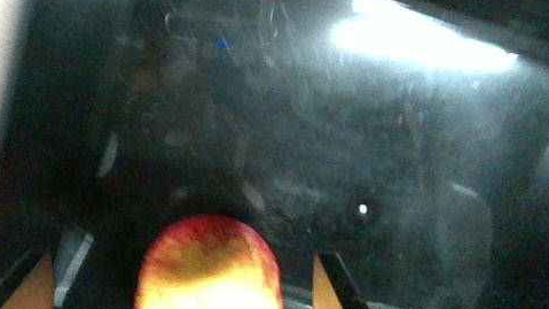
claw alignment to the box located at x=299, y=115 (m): 0.056 right, then 0.053 up
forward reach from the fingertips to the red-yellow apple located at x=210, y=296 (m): 0.015
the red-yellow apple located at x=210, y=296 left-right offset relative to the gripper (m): 0.010 right
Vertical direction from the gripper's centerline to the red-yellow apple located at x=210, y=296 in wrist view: down
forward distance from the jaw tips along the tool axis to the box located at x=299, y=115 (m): 0.071
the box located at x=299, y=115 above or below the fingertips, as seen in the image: above
